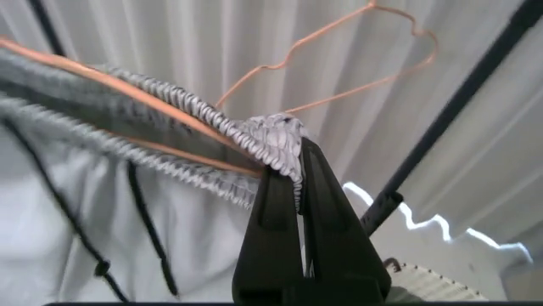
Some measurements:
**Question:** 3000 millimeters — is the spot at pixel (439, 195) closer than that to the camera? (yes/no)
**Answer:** yes

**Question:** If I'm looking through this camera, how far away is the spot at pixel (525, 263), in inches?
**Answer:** 47.5 inches

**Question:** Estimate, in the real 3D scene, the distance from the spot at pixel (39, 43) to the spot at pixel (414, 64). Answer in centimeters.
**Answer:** 170.5 centimeters

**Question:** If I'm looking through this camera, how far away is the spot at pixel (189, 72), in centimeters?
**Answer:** 121.6 centimeters

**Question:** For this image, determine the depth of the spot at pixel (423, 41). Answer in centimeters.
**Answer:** 82.6 centimeters

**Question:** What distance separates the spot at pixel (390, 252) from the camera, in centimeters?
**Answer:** 116.9 centimeters

